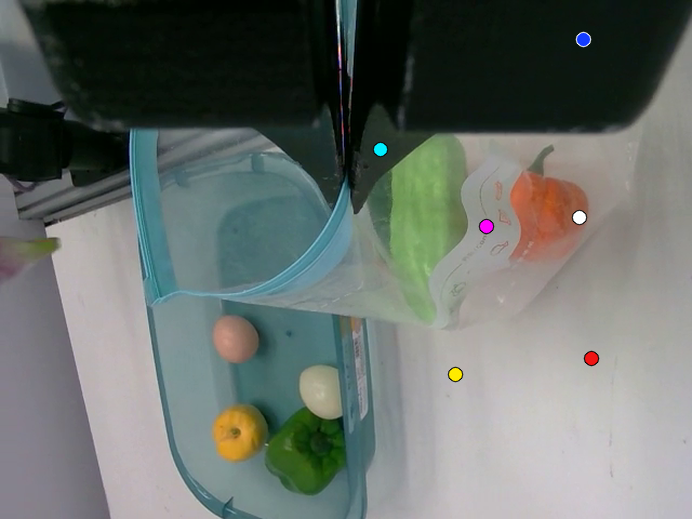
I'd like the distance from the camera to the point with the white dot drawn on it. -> The distance from the camera to the point with the white dot drawn on it comes out to 11.2 in.
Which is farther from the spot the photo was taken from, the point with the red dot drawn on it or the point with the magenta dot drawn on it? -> In terms of distance to the camera, between the point with the red dot drawn on it and the point with the magenta dot drawn on it the larger belongs to the point with the red dot drawn on it.
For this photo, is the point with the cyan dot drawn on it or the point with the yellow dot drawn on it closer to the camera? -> Checking the point with the cyan dot drawn on it against the point with the yellow dot drawn on it, the one with less depth is the point with the cyan dot drawn on it.
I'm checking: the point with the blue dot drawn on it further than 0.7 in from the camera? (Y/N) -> Y
